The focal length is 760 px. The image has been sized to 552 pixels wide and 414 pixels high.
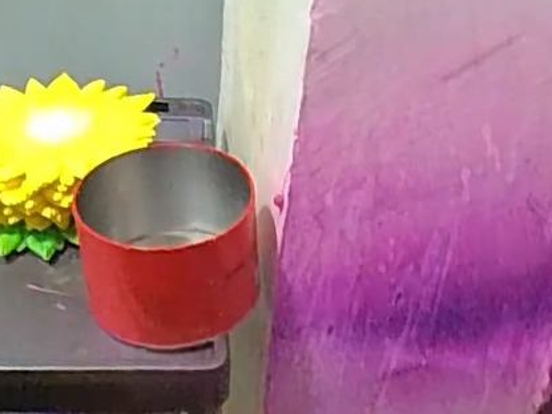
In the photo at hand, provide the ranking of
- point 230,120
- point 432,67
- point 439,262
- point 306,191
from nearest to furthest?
point 432,67 < point 306,191 < point 439,262 < point 230,120

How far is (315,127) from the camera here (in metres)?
0.516

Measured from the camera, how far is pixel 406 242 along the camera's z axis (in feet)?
1.911

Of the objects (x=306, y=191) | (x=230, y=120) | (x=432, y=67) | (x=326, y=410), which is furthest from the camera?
(x=230, y=120)

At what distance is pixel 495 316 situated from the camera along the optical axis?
64.5cm

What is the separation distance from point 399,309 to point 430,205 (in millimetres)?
104

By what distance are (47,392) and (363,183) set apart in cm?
26.5

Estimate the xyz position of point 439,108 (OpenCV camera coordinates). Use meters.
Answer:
(0.107, -0.065, 0.509)

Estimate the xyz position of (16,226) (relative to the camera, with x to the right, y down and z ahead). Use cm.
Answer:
(-21.3, 1.6, 61.5)

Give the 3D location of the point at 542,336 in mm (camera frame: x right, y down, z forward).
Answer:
(227, 110, 664)

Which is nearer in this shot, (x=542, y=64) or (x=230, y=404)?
(x=542, y=64)

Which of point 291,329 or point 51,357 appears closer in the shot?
point 51,357

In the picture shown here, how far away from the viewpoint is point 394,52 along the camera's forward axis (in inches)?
18.96

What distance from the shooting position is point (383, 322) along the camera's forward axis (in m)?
0.629

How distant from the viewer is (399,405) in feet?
2.205

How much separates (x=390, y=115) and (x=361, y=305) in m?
0.176

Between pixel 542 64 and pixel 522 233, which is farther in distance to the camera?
pixel 522 233

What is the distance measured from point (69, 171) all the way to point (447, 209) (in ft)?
0.952

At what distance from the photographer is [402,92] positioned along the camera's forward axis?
1.636 ft

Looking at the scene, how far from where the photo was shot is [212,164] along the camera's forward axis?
1.932 feet

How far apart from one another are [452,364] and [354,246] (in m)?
0.166

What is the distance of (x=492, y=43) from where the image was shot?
48.5cm
